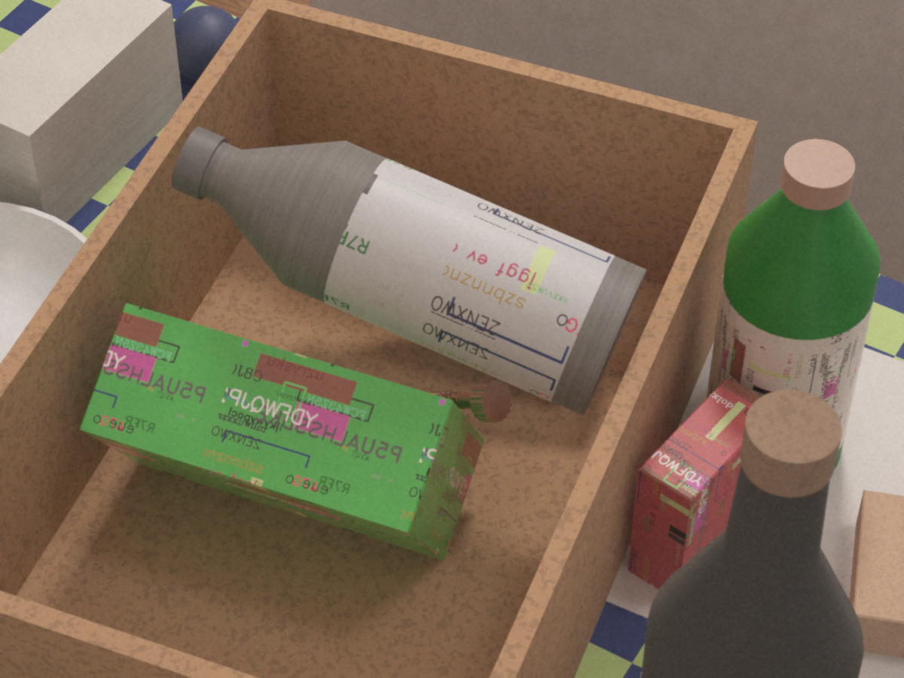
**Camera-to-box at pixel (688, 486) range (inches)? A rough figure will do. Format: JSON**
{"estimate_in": 38}

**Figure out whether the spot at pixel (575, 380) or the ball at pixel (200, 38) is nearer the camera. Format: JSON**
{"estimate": "spot at pixel (575, 380)"}

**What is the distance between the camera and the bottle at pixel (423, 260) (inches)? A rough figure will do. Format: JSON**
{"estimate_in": 37}

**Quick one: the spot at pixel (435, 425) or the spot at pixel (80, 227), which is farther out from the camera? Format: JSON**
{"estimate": "spot at pixel (80, 227)"}

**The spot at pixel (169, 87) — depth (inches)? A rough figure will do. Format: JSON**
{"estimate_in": 48}

